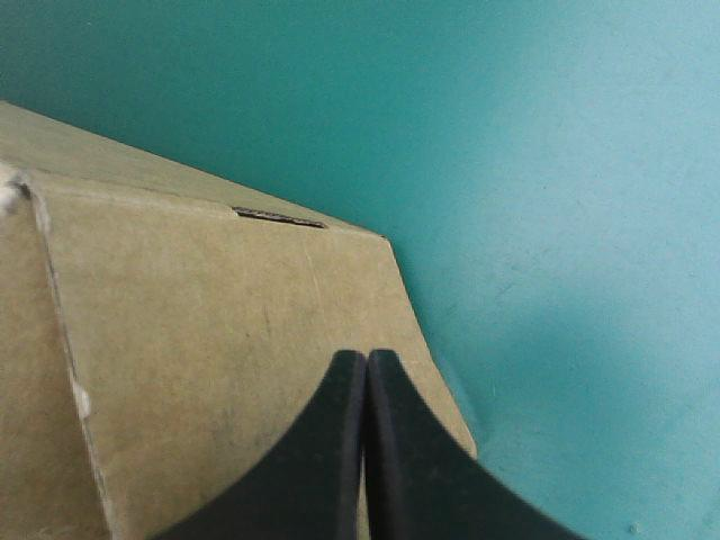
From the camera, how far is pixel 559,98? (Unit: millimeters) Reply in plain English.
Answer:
In camera coordinates, pixel 559,98 has a depth of 262 mm.
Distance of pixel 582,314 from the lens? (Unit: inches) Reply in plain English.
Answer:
The camera is separated from pixel 582,314 by 9.8 in.
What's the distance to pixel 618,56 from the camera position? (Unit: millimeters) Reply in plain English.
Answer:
In camera coordinates, pixel 618,56 has a depth of 255 mm.
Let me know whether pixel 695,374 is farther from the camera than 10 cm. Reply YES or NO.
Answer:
YES
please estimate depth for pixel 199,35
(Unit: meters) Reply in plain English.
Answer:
Seen from the camera, pixel 199,35 lies at a depth of 0.338 m.
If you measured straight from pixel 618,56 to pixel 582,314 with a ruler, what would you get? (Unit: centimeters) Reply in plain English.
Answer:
Going straight from pixel 618,56 to pixel 582,314 covers 11.8 cm.
